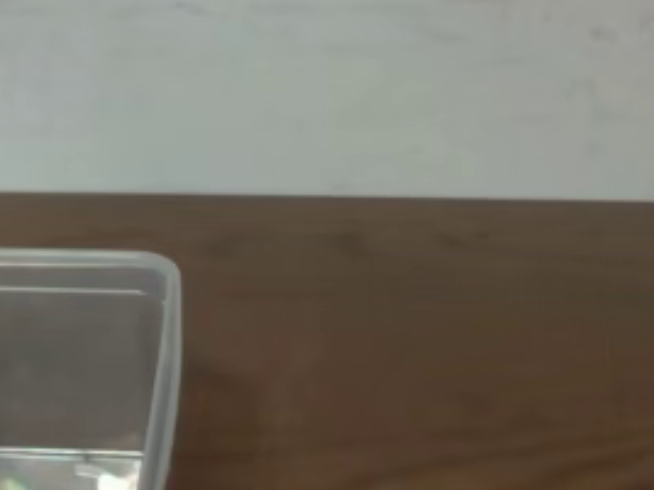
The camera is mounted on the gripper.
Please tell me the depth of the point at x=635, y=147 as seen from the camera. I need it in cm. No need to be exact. I'd say 64 cm.
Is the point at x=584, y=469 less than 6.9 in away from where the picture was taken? no
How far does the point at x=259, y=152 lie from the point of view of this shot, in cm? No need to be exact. Roughly 60 cm.
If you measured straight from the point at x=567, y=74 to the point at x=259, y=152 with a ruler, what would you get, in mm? Just about 231 mm.
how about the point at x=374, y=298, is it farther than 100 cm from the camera no
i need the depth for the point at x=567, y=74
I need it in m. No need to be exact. Roughly 0.61 m.
